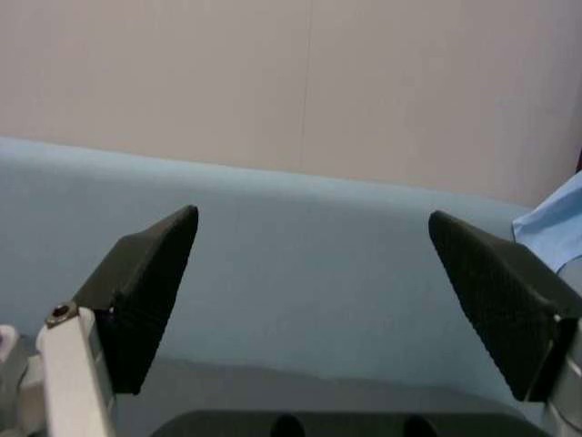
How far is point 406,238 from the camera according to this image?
35.6cm

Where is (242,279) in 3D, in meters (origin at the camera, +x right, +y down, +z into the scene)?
(-0.059, 0.058, 0.376)

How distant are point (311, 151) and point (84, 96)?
60.4cm

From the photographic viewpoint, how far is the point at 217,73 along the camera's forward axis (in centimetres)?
75.7

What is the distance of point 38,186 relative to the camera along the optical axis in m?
0.379

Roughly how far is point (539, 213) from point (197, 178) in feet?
2.493

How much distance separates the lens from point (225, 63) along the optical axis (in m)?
0.751

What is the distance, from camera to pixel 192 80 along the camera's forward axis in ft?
2.486

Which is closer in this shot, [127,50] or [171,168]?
[171,168]

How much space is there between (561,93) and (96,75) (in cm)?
118.9

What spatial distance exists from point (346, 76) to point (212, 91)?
34.7 centimetres

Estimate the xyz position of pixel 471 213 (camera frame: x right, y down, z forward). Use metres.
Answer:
(0.448, -0.011, 0.714)

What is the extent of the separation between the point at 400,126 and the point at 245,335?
578 millimetres

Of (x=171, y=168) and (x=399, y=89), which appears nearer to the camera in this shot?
(x=171, y=168)

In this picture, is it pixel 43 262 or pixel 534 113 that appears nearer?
pixel 43 262

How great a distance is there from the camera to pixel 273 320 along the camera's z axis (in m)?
0.431

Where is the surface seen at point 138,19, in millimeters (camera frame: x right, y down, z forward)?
(-374, -374, 730)

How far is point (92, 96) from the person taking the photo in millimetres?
760

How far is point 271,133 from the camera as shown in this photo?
78.4cm

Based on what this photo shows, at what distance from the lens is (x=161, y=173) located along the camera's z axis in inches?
15.03

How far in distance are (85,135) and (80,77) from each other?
109 millimetres
